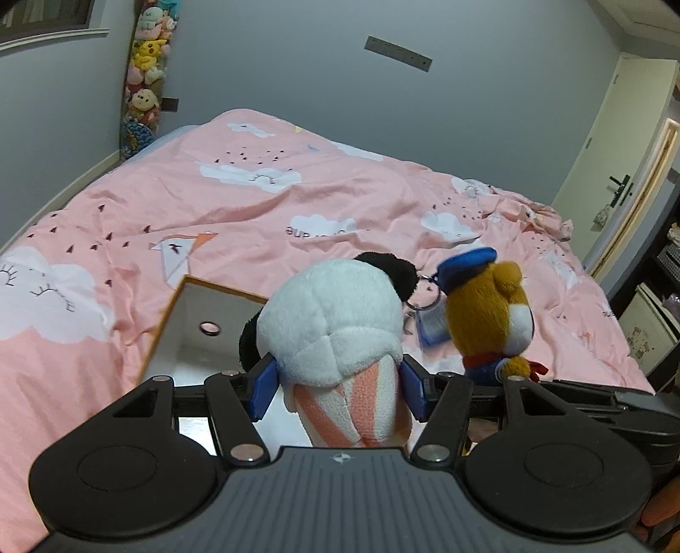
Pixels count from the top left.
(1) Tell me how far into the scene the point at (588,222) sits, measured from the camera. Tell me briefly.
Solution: Roughly 1.70 m.
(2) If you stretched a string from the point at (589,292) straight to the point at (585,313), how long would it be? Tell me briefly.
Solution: About 0.14 m.
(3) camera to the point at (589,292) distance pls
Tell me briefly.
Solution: That's 0.80 m.
